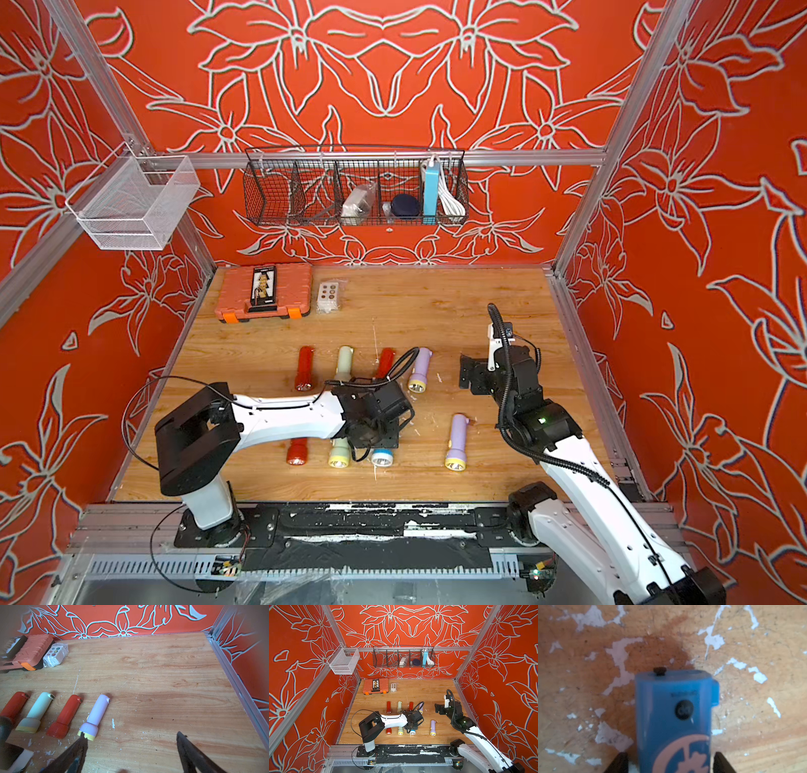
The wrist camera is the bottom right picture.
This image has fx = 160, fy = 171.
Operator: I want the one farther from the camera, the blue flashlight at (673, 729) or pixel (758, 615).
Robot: It's pixel (758, 615).
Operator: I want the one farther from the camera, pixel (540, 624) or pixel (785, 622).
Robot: It's pixel (785, 622).
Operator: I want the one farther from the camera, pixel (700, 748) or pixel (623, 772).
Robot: It's pixel (623, 772).
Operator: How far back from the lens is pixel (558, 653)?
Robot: It's 7.5 cm away.
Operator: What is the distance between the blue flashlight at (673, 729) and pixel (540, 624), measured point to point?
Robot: 7.5 cm
